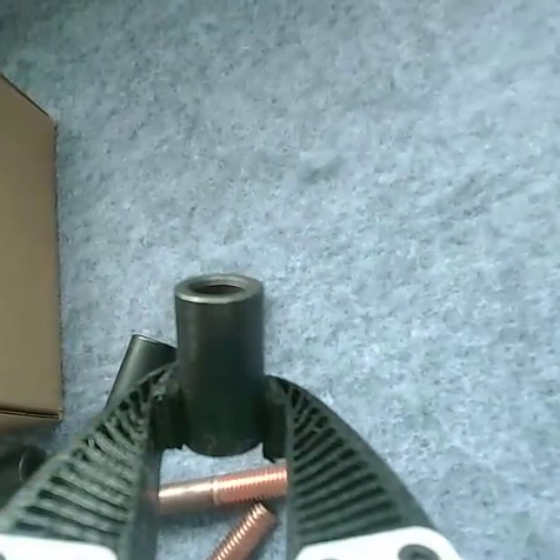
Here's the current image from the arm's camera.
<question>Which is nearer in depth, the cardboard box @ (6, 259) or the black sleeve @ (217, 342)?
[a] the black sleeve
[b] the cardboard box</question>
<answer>a</answer>
